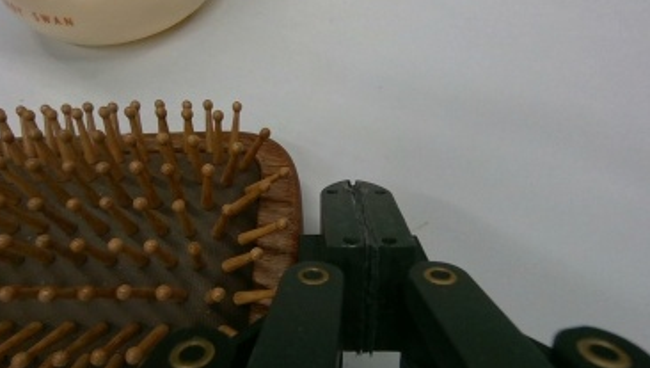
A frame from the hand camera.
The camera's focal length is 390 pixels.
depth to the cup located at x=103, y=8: 6.0in.
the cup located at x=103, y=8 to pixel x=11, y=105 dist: 2.3in.
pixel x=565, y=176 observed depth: 5.2in.
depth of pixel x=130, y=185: 3.9in.
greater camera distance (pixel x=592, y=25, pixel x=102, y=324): Pixel x=592, y=25.
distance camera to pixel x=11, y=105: 6.2in.
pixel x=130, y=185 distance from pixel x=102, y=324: 1.3in.
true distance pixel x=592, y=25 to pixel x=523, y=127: 2.8in.
